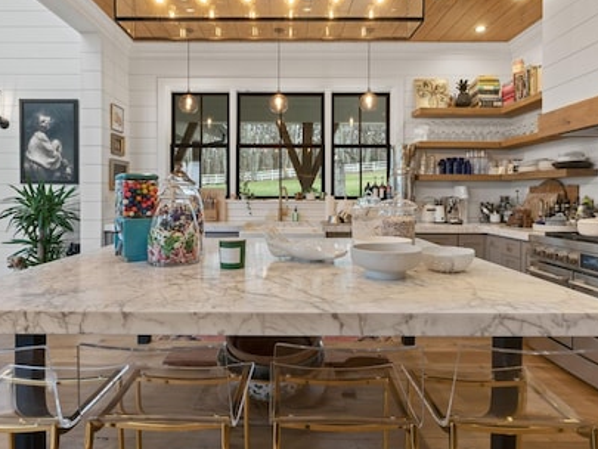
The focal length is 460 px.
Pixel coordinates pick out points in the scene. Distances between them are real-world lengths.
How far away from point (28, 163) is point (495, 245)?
16.1 feet

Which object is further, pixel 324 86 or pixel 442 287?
pixel 324 86

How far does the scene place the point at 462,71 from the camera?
5384 mm

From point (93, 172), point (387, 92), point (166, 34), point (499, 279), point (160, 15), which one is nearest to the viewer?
point (499, 279)

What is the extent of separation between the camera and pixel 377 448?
74.0 inches

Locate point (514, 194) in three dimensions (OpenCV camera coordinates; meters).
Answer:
(2.40, -0.35, 5.24)

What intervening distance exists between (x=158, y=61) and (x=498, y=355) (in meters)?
5.10

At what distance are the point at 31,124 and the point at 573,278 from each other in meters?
5.31

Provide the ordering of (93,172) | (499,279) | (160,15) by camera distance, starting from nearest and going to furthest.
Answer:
(499,279)
(160,15)
(93,172)

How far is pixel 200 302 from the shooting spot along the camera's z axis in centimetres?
129

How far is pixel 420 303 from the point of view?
4.23 ft

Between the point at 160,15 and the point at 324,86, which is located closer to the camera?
the point at 160,15

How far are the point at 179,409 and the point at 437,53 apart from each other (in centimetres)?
511

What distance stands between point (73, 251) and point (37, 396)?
3.92 meters

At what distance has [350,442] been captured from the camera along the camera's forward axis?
1902mm

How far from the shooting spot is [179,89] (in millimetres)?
5392

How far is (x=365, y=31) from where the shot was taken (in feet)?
9.32

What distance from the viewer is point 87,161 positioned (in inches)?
182

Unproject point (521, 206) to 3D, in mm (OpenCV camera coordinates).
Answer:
(2367, -204, 4993)

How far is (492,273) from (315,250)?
2.29 ft

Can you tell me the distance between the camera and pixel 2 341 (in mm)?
3936

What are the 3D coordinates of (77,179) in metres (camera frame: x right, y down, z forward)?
(-2.42, -0.50, 4.99)

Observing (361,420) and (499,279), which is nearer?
(361,420)
